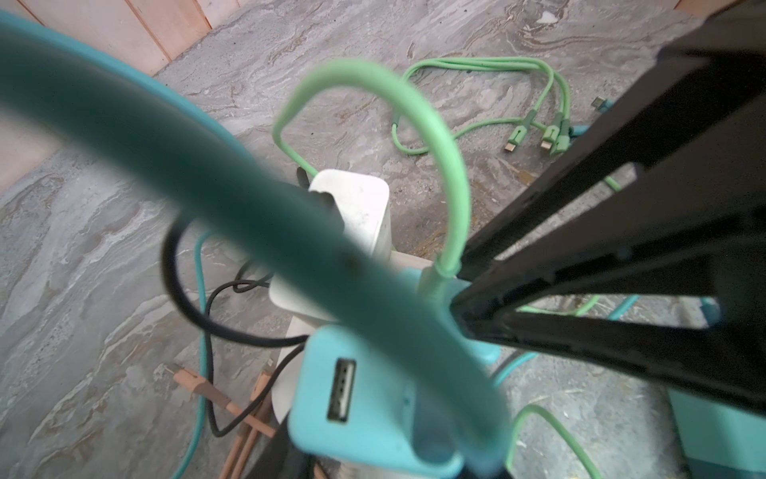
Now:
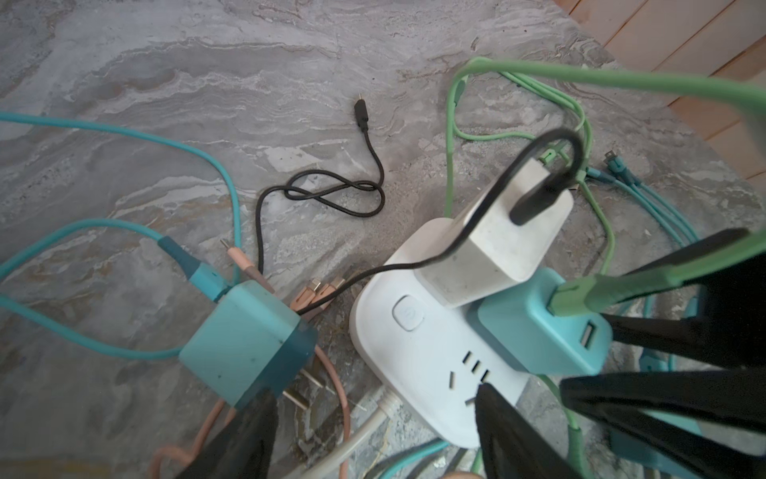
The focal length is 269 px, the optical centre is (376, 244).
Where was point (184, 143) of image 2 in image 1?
[152, 266]
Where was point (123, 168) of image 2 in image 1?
[107, 307]
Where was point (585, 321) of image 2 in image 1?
moved
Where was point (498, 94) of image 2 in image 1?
[446, 91]
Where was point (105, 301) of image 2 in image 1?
[104, 437]
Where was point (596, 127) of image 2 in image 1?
[577, 75]
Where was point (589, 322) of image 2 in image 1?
moved
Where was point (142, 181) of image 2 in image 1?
[123, 314]
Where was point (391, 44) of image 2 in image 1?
[325, 92]
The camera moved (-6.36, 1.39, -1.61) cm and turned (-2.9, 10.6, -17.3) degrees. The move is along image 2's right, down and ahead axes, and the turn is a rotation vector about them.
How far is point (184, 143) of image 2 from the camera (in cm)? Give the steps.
In image 1: (152, 266)
Lens distortion: small
With the camera's turn undone = (152, 266) rotated by (2.9, -10.6, 17.3) degrees = (57, 165)
Parallax in x = 57 - 184 = -127 px
Pixels from centre = 57 - 376 = -319 px
Depth = (focal length * move right - pixels from centre * move ahead) / parallax = (269 * (-6.36) - (-319) * (-1.61)) / (-127) = (-1710.84 - 513.59) / (-127) = -2224.43 / (-127) = 17.5 cm
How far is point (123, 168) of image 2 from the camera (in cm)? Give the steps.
In image 1: (107, 307)
Lens distortion: small
With the camera's turn undone = (107, 307) rotated by (2.9, -10.6, 17.3) degrees = (-22, 195)
Parallax in x = -22 - 123 = -145 px
Pixels from centre = -22 - 376 = -398 px
Depth = (focal length * move right - pixels from centre * move ahead) / parallax = (269 * (-6.36) - (-398) * (-1.61)) / (-145) = (-1710.84 - 640.78) / (-145) = -2351.62 / (-145) = 16.2 cm
